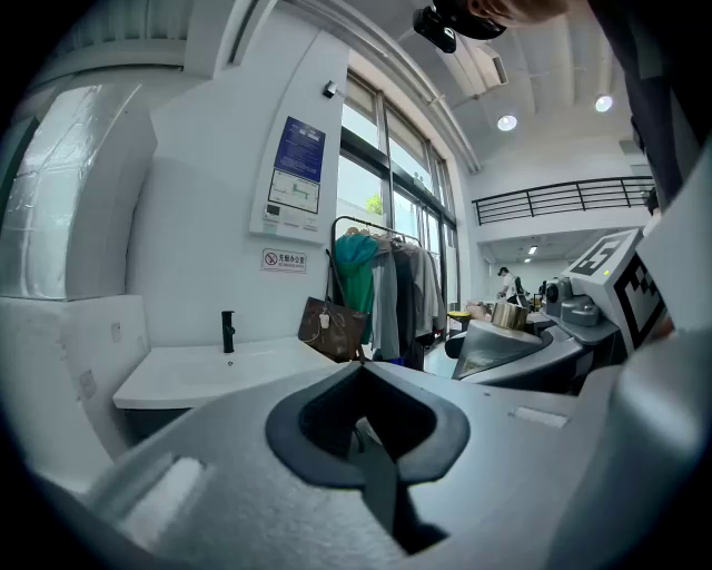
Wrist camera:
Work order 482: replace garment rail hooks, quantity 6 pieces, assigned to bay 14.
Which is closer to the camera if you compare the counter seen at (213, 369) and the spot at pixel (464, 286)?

the counter seen at (213, 369)

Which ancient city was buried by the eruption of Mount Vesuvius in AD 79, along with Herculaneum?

Pompeii

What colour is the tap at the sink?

The tap is black.

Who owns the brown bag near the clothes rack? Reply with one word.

Unknown

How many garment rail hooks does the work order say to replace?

6 pieces

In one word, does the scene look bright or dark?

Bright

